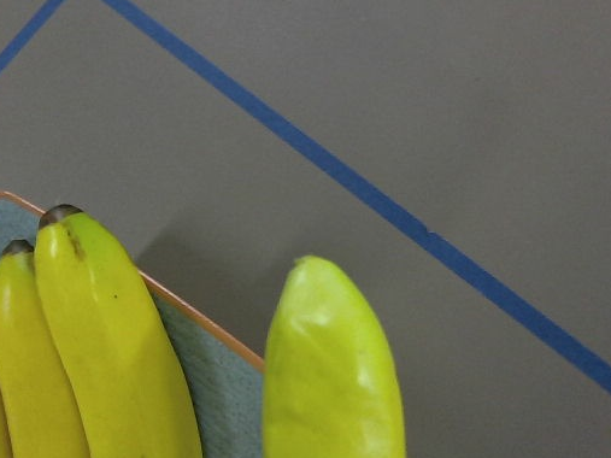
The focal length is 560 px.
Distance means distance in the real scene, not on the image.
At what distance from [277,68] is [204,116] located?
0.05 m

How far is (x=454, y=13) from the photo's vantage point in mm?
294

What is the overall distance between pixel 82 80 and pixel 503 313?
27.1 centimetres

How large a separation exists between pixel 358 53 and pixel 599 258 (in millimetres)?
155

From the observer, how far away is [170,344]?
0.743 ft

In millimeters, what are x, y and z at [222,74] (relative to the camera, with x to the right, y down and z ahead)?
(-47, -87, 316)

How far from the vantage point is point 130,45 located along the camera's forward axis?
336mm

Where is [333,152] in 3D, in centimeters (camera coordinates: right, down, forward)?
(1.4, -3.9, 29.1)

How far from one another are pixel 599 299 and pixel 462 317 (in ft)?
0.19

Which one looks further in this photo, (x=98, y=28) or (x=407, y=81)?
(x=98, y=28)

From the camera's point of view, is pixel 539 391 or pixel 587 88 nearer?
pixel 539 391

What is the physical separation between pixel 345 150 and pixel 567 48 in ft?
0.38

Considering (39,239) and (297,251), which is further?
(297,251)

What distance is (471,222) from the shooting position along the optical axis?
0.27m

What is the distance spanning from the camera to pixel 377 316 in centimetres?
26.7

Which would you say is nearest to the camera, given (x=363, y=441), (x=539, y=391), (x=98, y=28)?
(x=363, y=441)

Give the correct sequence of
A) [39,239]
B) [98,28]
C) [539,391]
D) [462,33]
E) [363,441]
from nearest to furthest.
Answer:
[363,441] → [39,239] → [539,391] → [462,33] → [98,28]

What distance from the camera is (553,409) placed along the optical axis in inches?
9.48

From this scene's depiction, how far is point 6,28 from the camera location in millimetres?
361

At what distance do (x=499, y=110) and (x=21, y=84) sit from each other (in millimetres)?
282

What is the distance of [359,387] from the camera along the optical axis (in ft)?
0.45

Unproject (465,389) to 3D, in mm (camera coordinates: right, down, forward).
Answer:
(72, 72, 250)

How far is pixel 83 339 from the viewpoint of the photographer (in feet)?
0.67
